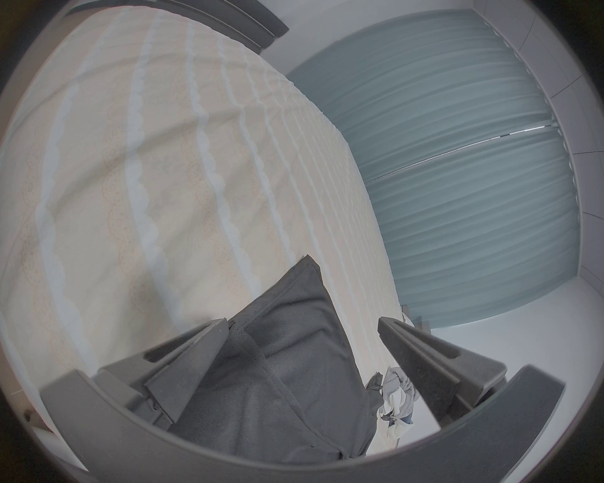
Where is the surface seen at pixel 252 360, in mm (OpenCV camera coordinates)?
(-46, 112, 130)

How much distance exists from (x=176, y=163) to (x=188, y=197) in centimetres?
3.7

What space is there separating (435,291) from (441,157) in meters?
1.276

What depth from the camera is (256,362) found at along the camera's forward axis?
13.2 centimetres

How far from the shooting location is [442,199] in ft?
3.700

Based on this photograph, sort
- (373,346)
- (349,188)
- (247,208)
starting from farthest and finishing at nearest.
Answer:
(349,188)
(373,346)
(247,208)

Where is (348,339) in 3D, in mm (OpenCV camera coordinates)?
(99, 206, 306)

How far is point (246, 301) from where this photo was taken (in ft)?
0.510

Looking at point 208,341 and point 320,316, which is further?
point 320,316

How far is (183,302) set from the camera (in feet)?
0.353

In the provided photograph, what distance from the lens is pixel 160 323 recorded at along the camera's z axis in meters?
0.088

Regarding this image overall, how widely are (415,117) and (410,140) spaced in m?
0.236

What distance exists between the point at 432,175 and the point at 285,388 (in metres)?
1.676

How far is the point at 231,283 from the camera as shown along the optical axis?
14.7cm

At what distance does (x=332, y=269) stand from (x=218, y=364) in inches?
10.16

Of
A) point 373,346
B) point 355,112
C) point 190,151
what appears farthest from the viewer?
point 355,112

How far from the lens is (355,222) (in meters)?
0.575

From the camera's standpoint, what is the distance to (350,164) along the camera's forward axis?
907 mm

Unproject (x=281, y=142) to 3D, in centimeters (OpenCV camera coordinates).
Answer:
(-4.0, -19.5, 29.0)

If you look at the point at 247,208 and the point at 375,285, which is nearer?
the point at 247,208

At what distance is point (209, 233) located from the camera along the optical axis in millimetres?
142

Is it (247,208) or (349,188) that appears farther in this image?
(349,188)

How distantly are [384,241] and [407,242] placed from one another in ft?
0.719
